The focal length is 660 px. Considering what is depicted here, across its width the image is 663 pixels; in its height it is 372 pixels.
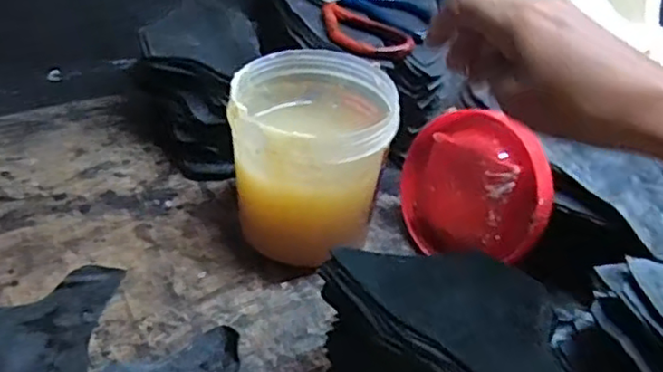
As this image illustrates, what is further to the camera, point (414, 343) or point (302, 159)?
point (302, 159)

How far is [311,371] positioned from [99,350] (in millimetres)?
144

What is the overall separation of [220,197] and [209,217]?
0.025 metres

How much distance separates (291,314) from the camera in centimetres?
47.8

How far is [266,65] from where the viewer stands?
50.7 centimetres

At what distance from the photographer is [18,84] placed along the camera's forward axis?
2.255 feet

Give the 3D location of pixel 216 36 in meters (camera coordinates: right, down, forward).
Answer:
(-0.102, -0.132, 0.583)

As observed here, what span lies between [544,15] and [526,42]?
0.052 feet

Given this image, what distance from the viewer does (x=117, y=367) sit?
0.425m

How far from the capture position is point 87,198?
1.808ft

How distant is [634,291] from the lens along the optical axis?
37.8 centimetres

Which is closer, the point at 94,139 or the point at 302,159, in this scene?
the point at 302,159

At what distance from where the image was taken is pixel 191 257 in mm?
513

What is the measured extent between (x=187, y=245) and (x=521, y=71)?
305mm

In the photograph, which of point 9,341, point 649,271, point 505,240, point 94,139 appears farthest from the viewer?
point 94,139

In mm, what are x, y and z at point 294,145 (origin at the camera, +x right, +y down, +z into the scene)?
(-25, -26, 431)

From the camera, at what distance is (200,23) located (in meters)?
0.596

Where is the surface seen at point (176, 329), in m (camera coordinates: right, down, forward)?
(-0.110, 0.101, 0.457)

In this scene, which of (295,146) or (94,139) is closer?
(295,146)

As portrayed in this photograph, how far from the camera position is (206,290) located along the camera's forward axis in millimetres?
488

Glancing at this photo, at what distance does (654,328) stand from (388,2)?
1.255 feet

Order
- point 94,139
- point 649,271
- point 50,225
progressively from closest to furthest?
point 649,271, point 50,225, point 94,139

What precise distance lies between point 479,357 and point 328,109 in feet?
0.852
